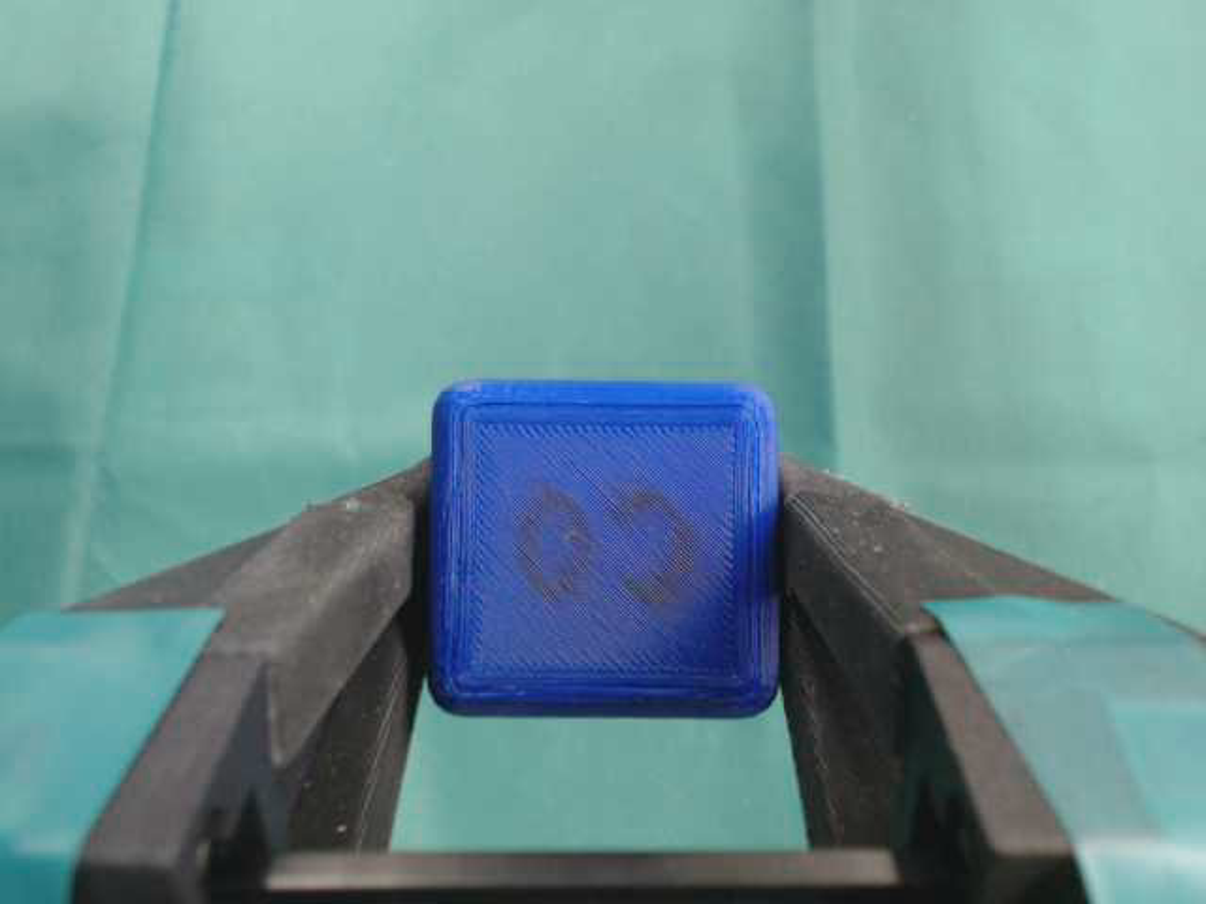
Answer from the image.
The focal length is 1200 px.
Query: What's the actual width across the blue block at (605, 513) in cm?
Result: 4.1 centimeters
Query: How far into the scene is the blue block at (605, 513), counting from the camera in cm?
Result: 14.6 centimeters
